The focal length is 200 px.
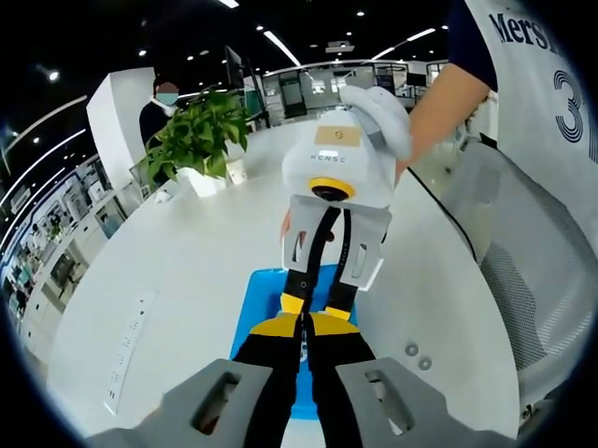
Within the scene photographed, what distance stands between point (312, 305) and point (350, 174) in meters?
0.19

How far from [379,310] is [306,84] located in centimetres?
599.2

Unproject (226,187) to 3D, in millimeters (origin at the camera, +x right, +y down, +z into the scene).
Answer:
(-259, -130, 632)

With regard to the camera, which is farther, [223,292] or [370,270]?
[223,292]

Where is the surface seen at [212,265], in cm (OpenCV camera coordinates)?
(-16.8, 7.6, 33.8)

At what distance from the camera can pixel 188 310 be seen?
0.26m

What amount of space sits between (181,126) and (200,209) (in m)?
0.26

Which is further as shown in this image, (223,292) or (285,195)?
(285,195)

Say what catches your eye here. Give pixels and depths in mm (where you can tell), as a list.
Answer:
- blue container [255, 314]: 214 mm
- grey chair [523, 279]
- potted plant [198, 141]: 455 mm

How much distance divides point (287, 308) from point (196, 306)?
0.20m

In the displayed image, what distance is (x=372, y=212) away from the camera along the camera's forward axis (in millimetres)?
149

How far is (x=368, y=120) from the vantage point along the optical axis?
10.4 cm

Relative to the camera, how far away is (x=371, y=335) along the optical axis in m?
0.19

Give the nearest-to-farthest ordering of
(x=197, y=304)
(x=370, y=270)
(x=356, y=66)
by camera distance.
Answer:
(x=370, y=270), (x=197, y=304), (x=356, y=66)

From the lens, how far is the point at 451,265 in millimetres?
234

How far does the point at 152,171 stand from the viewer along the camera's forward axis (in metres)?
0.42

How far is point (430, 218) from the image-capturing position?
1.059 ft

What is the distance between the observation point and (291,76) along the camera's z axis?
4.44m
